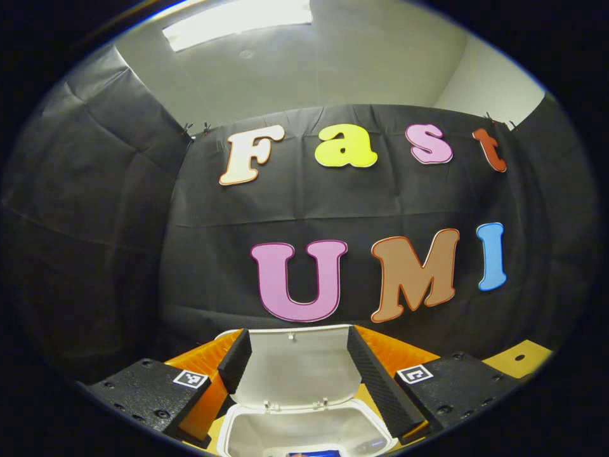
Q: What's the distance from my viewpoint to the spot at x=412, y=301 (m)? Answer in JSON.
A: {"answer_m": 0.510}
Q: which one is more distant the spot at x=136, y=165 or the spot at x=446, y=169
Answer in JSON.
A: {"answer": "spot at x=446, y=169"}
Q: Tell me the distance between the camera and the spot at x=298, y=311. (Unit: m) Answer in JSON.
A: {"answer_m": 0.570}
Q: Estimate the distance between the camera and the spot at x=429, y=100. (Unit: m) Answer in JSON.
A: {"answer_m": 1.299}
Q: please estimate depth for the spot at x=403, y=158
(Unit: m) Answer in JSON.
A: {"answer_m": 0.626}
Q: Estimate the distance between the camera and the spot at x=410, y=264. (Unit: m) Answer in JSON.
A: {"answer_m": 0.530}
